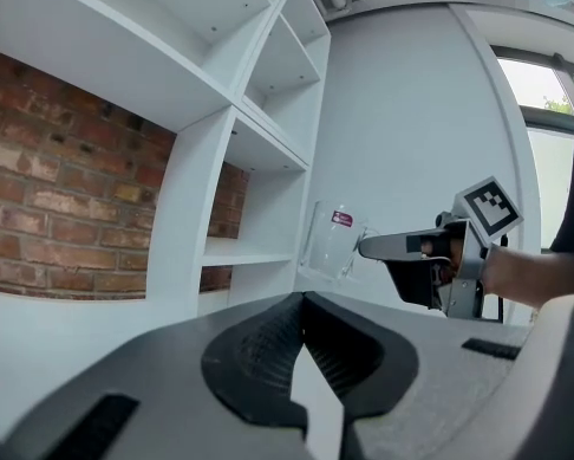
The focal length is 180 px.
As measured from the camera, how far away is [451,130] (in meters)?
0.480

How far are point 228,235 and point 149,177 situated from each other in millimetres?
335

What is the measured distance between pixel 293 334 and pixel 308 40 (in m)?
0.951

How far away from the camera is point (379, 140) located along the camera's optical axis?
25.55 inches

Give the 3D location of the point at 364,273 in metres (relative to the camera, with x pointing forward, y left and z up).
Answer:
(0.643, -0.291, -0.172)

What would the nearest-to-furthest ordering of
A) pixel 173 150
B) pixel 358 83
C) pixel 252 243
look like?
pixel 173 150 → pixel 252 243 → pixel 358 83

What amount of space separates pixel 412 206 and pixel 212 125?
2.237 feet

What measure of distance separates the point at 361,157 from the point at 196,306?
0.767m

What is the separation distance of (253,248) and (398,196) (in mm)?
561

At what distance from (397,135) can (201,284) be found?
0.950m

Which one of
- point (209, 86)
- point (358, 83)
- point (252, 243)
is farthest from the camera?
point (358, 83)

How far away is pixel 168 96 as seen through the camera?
0.228m

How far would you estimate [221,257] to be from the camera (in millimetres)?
288

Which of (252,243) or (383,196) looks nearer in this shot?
(252,243)

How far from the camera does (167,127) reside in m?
0.346

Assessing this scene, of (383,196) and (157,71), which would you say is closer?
(157,71)

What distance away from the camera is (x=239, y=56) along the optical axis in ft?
0.784

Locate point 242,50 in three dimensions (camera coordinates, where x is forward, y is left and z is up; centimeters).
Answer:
(23.8, 9.3, 34.0)

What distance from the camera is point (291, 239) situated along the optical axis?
47.2cm

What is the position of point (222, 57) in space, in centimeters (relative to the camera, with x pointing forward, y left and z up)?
(27.8, 15.2, 37.5)

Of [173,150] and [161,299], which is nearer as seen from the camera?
[161,299]

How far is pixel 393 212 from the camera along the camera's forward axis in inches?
23.99

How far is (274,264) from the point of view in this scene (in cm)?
49.5
